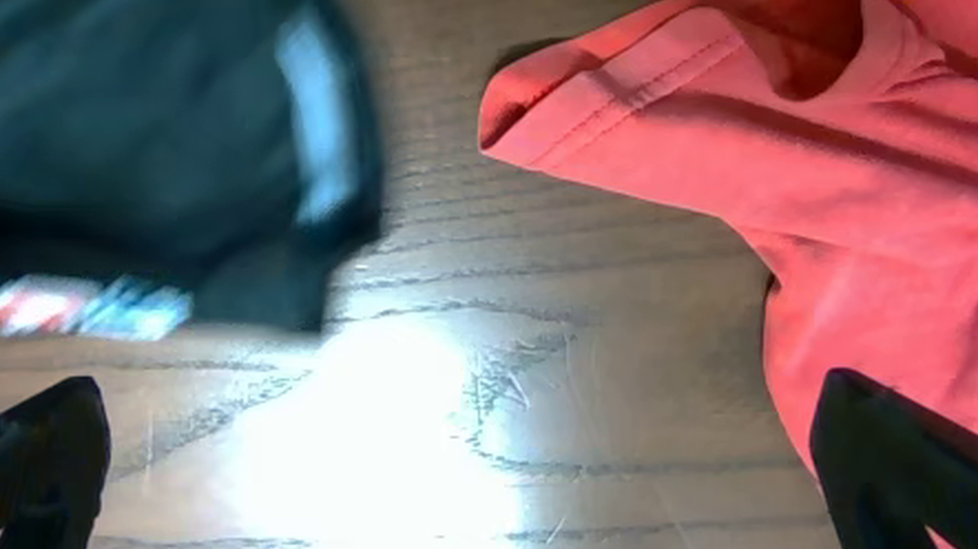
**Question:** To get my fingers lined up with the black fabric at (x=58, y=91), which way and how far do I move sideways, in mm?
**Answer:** Roughly 123 millimeters to the left for the black fabric at (x=58, y=91).

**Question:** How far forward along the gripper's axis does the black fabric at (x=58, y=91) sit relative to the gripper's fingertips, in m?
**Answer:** Close to 0.138 meters.

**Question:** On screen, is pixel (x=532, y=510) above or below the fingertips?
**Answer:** In the image, pixel (x=532, y=510) is below the fingertips.

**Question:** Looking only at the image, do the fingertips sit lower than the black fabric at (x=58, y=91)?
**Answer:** Yes.

